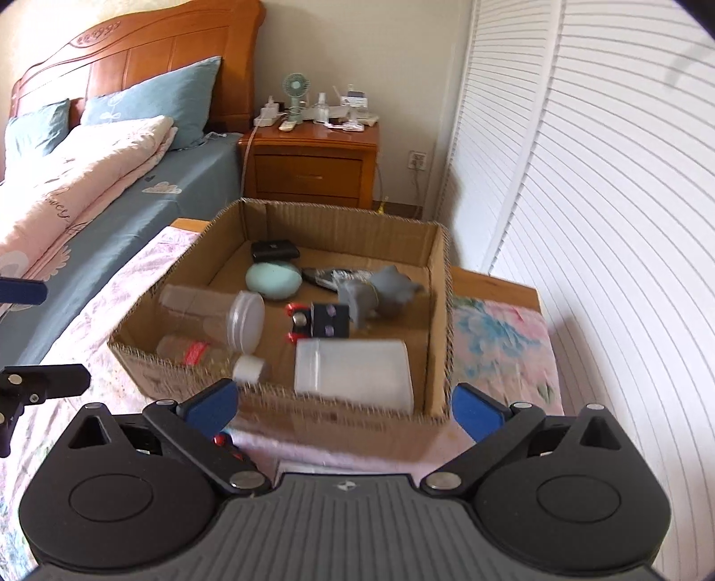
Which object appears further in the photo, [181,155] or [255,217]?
[181,155]

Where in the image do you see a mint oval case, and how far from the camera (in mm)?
[274, 279], 330 mm

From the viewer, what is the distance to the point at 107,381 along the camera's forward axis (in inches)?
10.39

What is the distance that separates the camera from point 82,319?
318 mm

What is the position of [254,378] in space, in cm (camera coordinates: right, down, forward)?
(-6.4, 5.0, 22.4)

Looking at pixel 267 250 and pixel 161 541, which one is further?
pixel 267 250

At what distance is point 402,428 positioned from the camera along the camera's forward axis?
0.629ft

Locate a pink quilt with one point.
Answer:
[67, 188]

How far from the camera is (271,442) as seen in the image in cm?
24.3

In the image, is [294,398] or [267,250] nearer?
[294,398]

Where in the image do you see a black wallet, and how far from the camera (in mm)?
(275, 250), 354 mm

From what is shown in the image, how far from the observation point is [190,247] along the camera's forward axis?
0.31m

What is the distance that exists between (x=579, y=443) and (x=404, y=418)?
0.425ft

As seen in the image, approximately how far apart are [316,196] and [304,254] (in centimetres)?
80.9

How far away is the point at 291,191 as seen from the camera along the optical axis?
113.4 centimetres

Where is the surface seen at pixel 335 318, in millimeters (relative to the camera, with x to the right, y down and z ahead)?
(-8, 10, 256)

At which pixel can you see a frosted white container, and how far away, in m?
[358, 371], 0.232 m

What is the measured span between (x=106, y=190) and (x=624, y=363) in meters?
1.16

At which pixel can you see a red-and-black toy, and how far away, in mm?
(320, 322), 253 mm

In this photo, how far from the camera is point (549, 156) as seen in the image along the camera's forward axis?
489 millimetres

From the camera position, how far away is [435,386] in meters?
0.23

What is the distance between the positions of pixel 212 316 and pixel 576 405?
0.49 m

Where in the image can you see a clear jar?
(224, 313)
